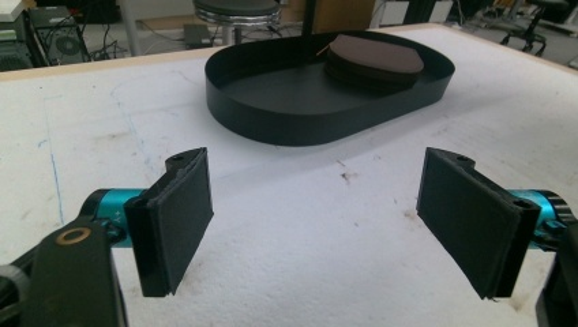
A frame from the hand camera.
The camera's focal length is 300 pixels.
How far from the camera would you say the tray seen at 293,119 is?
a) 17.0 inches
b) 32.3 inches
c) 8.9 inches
c
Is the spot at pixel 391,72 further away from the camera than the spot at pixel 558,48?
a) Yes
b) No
b
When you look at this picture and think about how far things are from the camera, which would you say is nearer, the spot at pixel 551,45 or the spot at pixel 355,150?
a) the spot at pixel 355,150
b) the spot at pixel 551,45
a
